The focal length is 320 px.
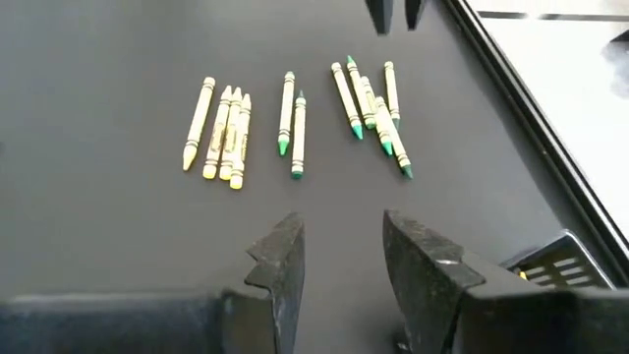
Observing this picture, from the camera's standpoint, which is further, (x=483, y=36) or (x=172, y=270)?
(x=483, y=36)

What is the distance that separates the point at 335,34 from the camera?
0.361 metres

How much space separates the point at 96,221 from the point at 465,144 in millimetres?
328

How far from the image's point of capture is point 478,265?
68mm

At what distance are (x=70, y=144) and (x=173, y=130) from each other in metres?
0.073

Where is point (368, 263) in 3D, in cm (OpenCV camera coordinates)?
(4.2, 6.8, 24.3)

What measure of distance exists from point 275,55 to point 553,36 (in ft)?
8.458

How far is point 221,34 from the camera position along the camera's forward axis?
0.323 metres

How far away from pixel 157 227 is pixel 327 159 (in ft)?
0.470

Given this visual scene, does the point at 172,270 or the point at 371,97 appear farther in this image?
the point at 371,97

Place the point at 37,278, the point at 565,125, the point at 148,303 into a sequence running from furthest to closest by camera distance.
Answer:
the point at 565,125
the point at 37,278
the point at 148,303

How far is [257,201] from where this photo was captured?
24.8 cm

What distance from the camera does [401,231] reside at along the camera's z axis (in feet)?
0.289

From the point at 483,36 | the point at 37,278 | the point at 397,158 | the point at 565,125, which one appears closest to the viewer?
the point at 37,278

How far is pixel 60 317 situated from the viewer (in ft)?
0.116

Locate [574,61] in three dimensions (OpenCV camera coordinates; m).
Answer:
(1.685, -0.728, 2.038)

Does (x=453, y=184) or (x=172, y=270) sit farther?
(x=453, y=184)

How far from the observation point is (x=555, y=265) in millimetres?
238

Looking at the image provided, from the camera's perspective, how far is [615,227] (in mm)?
293

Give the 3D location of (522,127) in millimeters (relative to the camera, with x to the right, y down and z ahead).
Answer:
(233, -52, 352)

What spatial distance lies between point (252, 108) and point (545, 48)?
2.456 metres

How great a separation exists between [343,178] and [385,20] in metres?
0.131

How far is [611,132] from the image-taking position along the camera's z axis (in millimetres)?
1777
